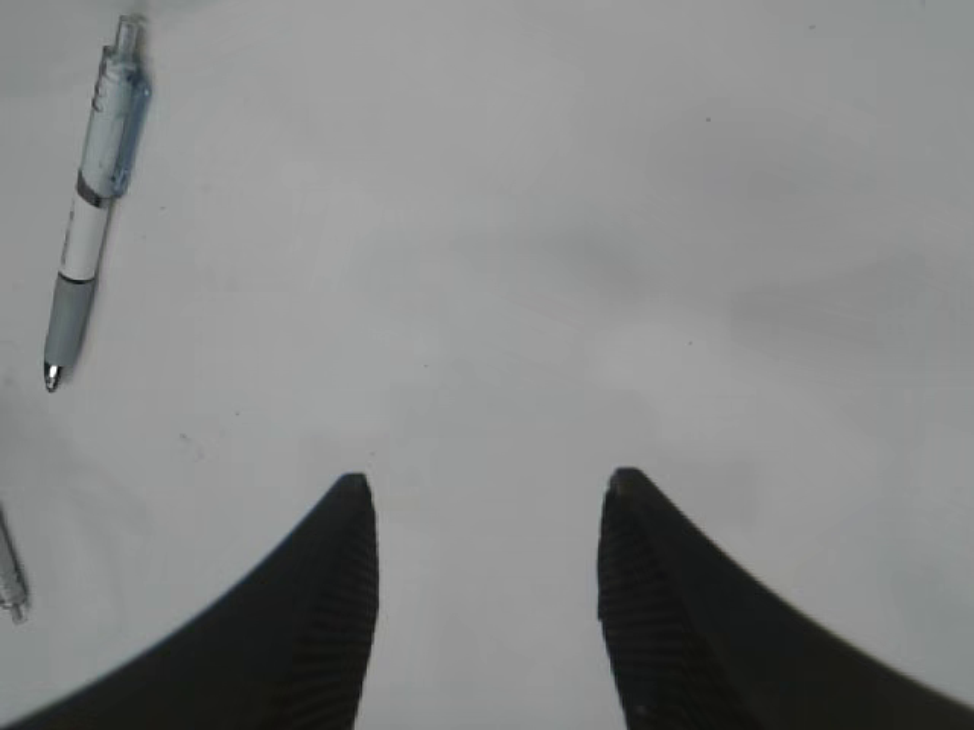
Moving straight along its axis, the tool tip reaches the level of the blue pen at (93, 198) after 161 millimetres.
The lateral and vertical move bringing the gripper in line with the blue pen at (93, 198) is 132 millimetres left and 9 millimetres up.
